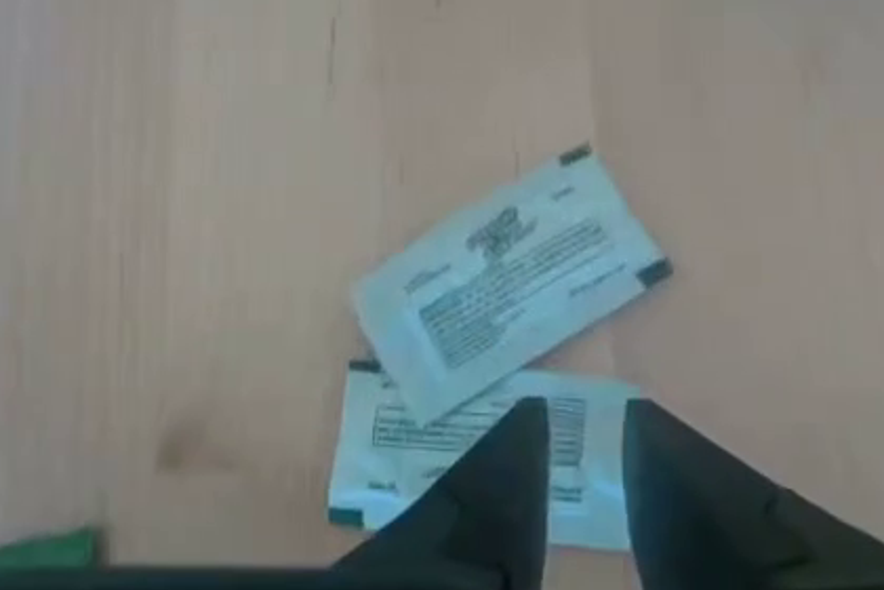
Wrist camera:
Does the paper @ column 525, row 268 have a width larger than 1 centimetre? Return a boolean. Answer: True
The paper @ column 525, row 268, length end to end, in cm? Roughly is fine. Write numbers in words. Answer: Six centimetres
